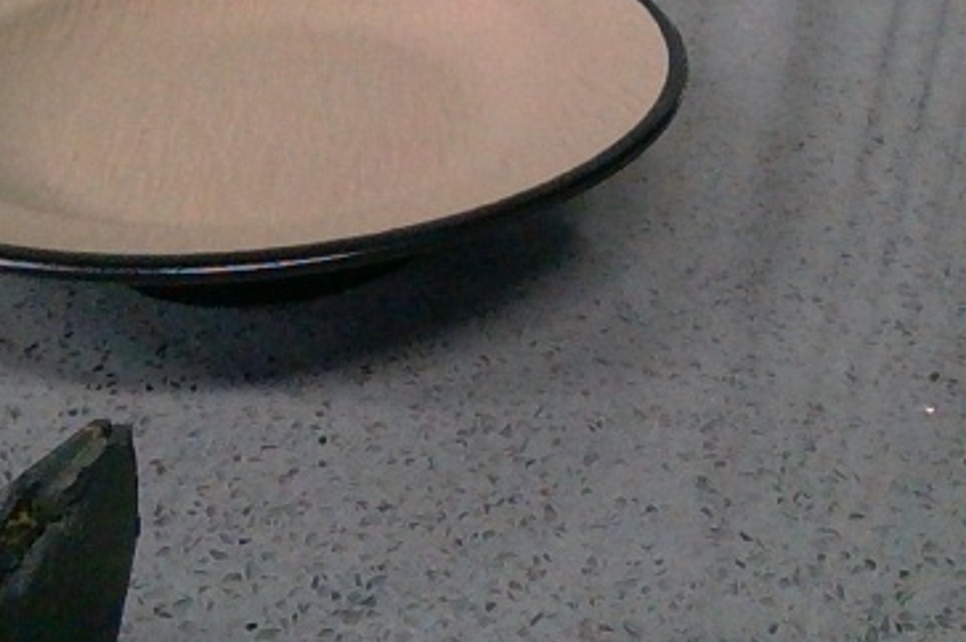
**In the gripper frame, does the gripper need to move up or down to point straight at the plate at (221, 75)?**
Down.

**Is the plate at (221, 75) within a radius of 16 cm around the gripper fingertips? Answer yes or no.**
No.

